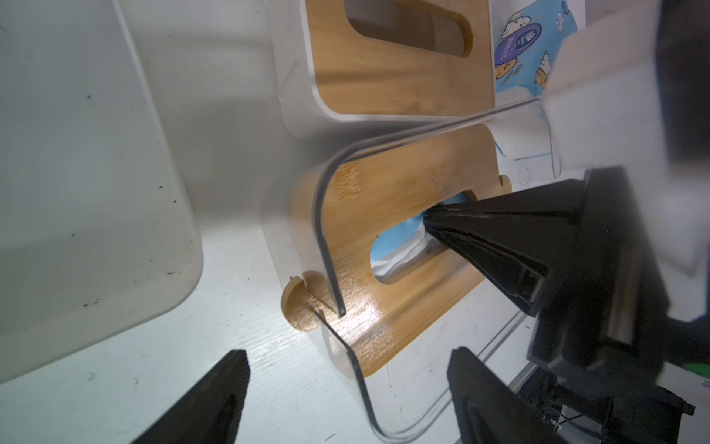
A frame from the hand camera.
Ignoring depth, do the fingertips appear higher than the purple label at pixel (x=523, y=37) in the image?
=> no
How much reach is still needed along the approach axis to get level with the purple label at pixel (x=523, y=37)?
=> 26.2 cm
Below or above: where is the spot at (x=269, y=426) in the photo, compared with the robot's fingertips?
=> below
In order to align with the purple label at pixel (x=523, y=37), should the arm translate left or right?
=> right
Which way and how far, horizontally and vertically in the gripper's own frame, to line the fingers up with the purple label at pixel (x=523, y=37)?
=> right by 18.9 cm, up by 13.0 cm
